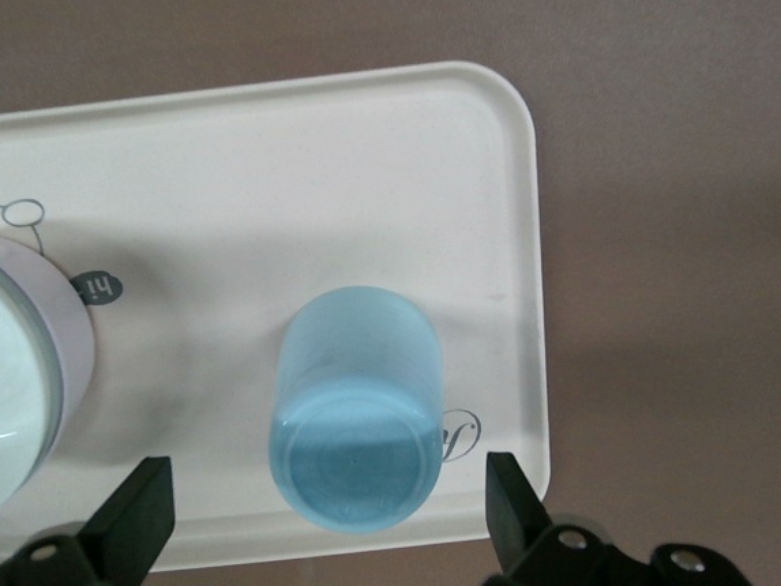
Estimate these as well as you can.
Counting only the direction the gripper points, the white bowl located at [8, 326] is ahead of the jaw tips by 22 millimeters.
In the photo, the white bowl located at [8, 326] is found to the left of the gripper.
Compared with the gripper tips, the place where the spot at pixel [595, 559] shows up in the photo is lower.
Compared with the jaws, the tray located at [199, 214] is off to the left.
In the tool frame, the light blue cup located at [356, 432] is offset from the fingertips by 8 millimeters right, 11 millimeters up and 3 millimeters back.
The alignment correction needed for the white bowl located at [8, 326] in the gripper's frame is 114 millimeters left and 39 millimeters up.
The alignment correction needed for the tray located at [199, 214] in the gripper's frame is 63 millimeters left and 78 millimeters up.
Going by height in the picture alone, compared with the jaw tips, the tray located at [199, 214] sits higher.
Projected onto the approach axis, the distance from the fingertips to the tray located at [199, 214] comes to 75 millimeters.
